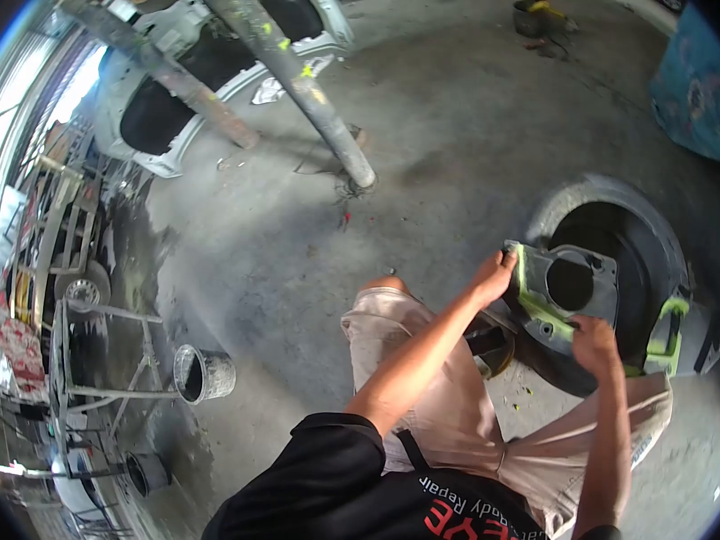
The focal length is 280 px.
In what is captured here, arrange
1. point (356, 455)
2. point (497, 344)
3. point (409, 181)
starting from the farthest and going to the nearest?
point (409, 181)
point (497, 344)
point (356, 455)

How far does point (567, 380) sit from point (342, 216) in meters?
0.844

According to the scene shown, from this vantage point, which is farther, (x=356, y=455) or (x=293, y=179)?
(x=293, y=179)

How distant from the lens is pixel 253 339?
3.196 ft

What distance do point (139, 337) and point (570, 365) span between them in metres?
2.120

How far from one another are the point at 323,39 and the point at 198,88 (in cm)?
70.8

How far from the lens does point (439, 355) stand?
410mm

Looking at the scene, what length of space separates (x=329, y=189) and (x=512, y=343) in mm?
821

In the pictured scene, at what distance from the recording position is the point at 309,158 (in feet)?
3.702

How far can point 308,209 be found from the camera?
1037mm

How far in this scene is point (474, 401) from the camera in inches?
17.05

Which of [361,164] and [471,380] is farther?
[361,164]

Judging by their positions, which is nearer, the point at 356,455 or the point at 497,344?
the point at 356,455

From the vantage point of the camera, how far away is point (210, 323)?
3.598ft

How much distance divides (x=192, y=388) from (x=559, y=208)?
130.5 centimetres

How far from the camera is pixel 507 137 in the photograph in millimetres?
811

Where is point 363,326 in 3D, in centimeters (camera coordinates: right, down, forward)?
(0.7, 9.8, 48.1)

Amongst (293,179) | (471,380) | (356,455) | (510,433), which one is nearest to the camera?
(356,455)

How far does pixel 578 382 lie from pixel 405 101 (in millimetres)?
1178

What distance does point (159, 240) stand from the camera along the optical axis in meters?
1.494

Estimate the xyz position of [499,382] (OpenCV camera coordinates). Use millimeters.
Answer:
(385, 310, 650)

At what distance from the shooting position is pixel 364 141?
104.2cm

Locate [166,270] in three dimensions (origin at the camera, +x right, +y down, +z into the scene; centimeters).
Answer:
(-113.6, -0.3, 134.3)
